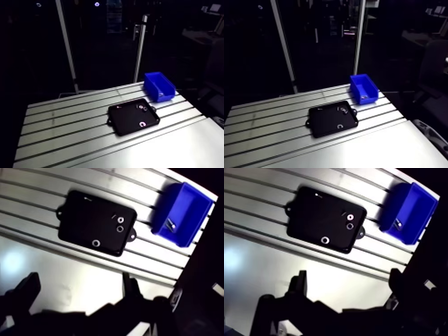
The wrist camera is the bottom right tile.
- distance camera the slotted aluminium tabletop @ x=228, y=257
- Roughly 0.498 m.
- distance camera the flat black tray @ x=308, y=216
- Roughly 0.477 m.
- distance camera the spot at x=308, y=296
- Roughly 0.589 m.
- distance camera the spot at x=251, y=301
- Roughly 0.584 m.
